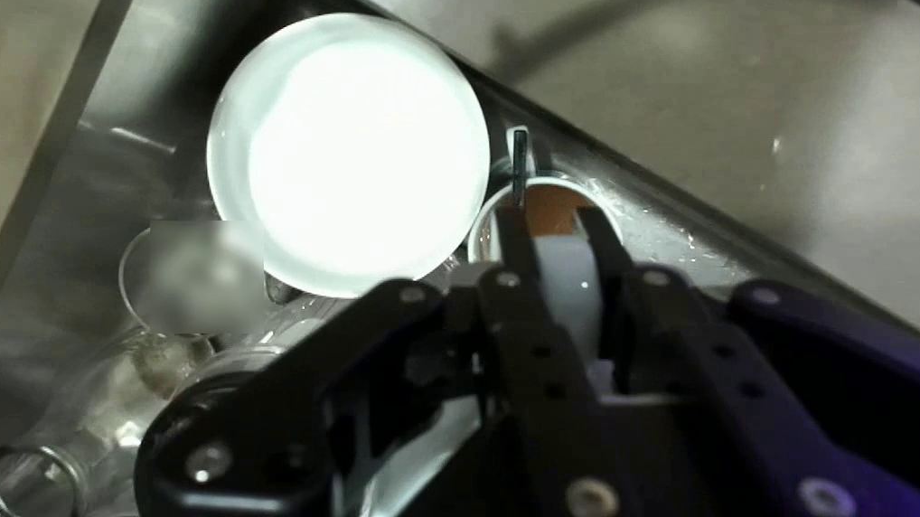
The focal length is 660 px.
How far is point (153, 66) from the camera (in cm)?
33.5
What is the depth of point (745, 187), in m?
0.24
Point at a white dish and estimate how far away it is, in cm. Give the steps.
Pixel: (349, 136)
Edges: (259, 46), (439, 262)
Apparent span = sqrt((439 - 259)**2 + (262 - 46)**2) = 281 px
True span ~ 15.9 cm
Depth = focal length * true span / apparent span = 660 * 15.9 / 281 = 37.3 cm
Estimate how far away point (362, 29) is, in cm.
36.8
